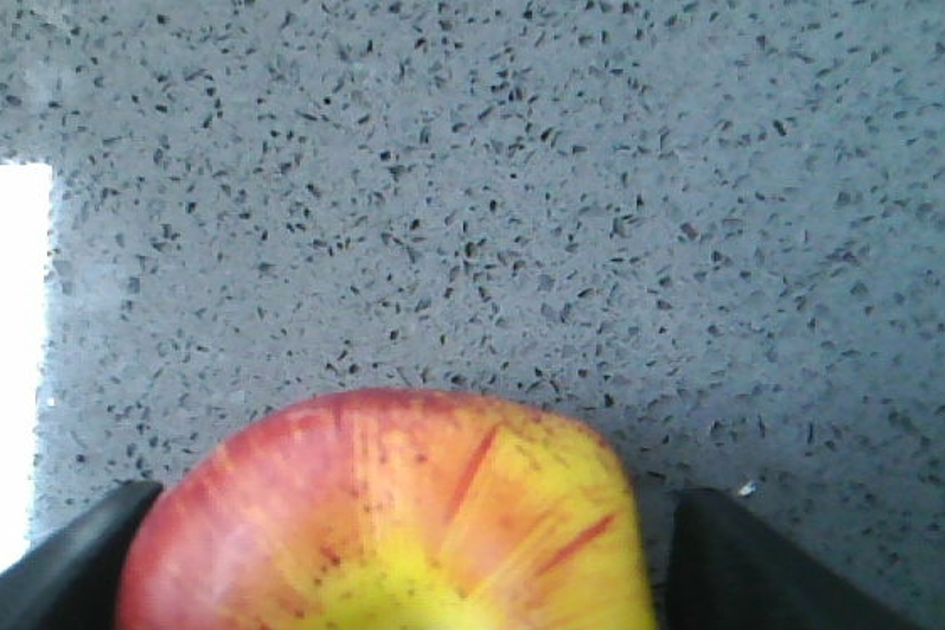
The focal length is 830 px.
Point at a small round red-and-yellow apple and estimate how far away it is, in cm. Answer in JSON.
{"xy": [395, 617], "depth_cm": 8.8}
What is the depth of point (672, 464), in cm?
14.9
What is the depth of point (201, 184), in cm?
15.8
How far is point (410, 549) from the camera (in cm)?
8.8
